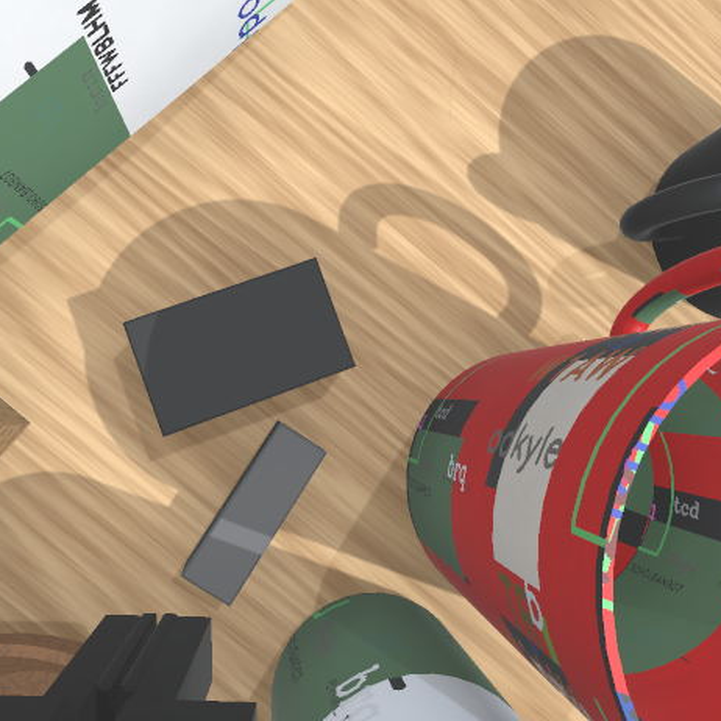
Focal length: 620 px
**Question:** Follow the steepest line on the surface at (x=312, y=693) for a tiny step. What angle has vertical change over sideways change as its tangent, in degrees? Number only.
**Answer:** 90

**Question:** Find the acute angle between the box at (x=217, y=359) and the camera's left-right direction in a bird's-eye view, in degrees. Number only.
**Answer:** 20

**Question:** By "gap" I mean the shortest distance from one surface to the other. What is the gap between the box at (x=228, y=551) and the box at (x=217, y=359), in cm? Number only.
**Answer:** 0.8

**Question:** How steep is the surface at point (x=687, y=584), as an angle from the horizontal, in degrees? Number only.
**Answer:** 90

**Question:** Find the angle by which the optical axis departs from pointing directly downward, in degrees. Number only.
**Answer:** 10

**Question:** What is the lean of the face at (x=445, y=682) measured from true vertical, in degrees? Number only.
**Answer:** 0

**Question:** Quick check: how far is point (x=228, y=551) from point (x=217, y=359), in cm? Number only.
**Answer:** 6.0

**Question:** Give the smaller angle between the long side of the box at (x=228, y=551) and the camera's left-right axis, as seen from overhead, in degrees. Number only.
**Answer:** 57

